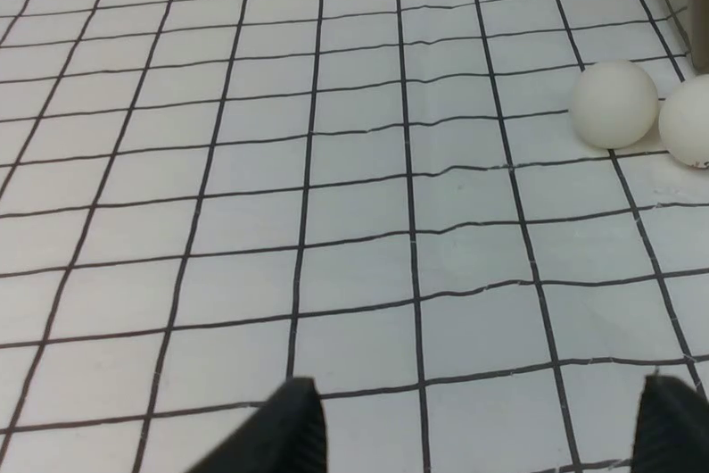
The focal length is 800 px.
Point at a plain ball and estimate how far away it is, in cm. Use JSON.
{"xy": [614, 104], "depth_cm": 36.1}
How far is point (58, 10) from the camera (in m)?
0.513
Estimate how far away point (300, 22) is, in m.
0.487
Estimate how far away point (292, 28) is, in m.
0.484
